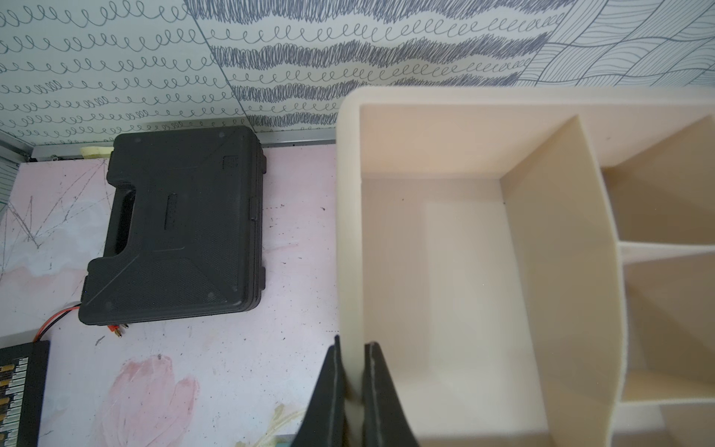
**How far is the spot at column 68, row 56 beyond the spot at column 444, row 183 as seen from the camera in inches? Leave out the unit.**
4.5

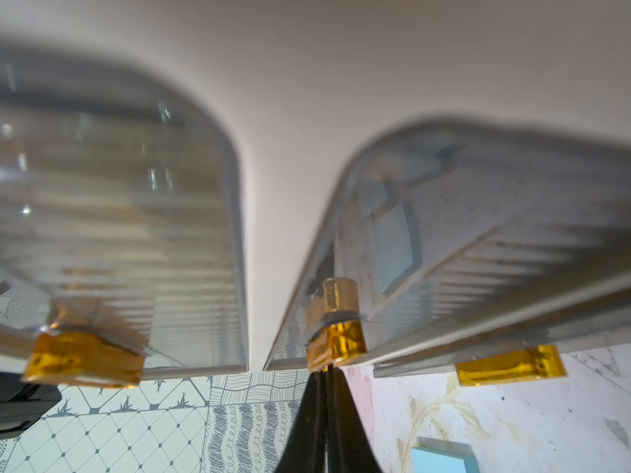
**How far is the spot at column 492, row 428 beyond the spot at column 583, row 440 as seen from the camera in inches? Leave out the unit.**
1.9

